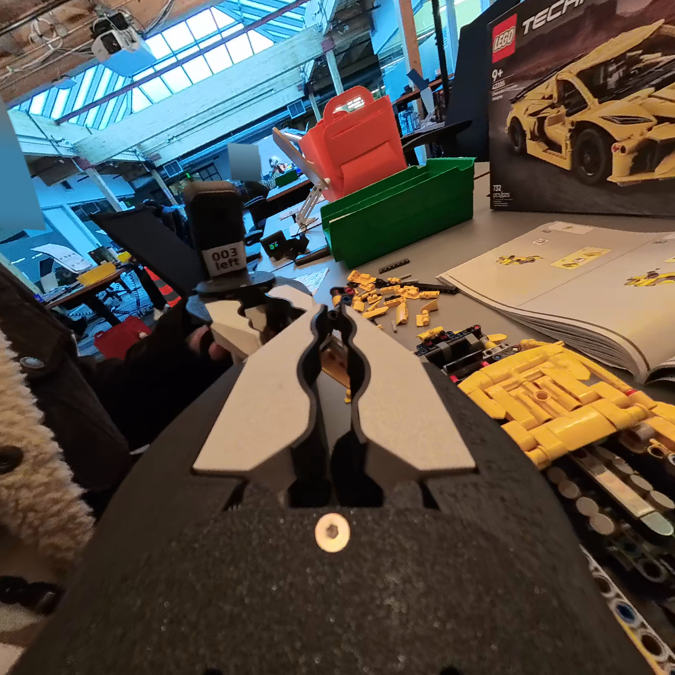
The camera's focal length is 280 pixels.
estimated depth of the orange bag seen at column 358, row 146 ... 0.946 m
the green bin seen at column 397, row 212 distance to camera ... 0.522 m
nearer of the surface at column 437, row 27 and the open instruction book seen at column 584, row 285 ... the open instruction book seen at column 584, row 285
range delta the surface at column 203, row 390 minus the surface at column 407, row 369 ... 0.267 m
the surface at column 620, row 193 vs the surface at column 51, row 17 nearer ... the surface at column 620, row 193
Euclidean distance the green bin seen at column 397, row 212 to the orange bag seen at column 358, row 146 ... 0.591 m
line length the surface at column 620, row 193 to the open instruction book seen at column 584, row 285 ... 0.193 m
